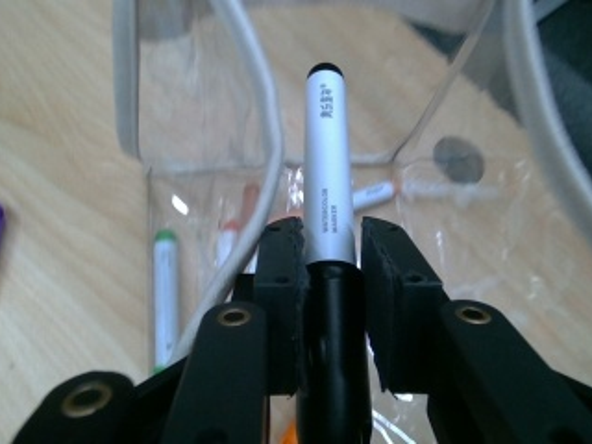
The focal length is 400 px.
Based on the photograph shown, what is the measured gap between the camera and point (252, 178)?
12.36 inches

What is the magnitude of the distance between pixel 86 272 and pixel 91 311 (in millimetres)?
26

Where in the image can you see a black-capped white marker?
(326, 158)

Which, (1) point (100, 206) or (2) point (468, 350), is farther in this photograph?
(1) point (100, 206)

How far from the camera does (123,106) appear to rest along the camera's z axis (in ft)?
0.62

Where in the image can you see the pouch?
[211,102]

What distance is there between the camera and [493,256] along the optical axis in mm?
330

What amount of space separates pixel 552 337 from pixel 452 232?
0.11 metres

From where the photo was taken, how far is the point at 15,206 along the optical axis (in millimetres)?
274

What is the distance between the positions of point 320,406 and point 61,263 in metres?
0.24

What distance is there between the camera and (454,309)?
7.0cm

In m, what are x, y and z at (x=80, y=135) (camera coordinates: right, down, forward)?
(-0.162, -0.065, 0.301)

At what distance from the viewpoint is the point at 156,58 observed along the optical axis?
0.22m

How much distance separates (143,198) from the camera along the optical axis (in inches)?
11.52

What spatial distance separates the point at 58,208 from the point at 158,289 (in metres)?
0.10

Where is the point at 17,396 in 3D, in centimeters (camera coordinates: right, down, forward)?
(-16.3, 10.3, 23.4)

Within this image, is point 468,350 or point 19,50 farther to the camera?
point 19,50

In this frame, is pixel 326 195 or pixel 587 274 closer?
pixel 326 195

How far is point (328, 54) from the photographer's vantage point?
377 millimetres
